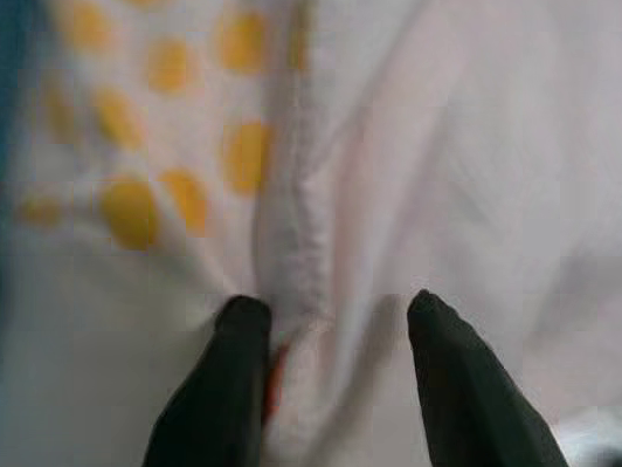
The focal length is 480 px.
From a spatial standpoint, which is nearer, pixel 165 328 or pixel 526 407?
pixel 526 407

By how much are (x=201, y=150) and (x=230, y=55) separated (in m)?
0.02

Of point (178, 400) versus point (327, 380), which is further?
point (327, 380)

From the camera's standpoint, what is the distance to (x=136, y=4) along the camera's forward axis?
0.334ft

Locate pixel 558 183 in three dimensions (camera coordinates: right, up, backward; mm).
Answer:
(58, 12, -112)

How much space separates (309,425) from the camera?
4.10 inches

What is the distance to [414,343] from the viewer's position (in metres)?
0.09

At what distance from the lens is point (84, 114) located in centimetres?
9.4

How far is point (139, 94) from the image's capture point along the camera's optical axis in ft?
0.31

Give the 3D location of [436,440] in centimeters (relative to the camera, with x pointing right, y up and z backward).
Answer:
(2.2, -3.6, -8.4)

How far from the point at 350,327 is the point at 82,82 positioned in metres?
0.07

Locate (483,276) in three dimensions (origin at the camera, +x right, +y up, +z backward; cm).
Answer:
(4.0, -1.0, -11.1)

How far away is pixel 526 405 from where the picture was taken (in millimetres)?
74

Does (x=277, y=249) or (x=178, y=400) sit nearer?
(x=178, y=400)

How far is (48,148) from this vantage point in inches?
3.86

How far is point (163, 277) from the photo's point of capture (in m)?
0.11

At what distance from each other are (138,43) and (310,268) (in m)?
0.06

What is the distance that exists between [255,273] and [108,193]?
0.03 metres

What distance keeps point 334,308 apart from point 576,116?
0.246 ft

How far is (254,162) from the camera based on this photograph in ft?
0.34
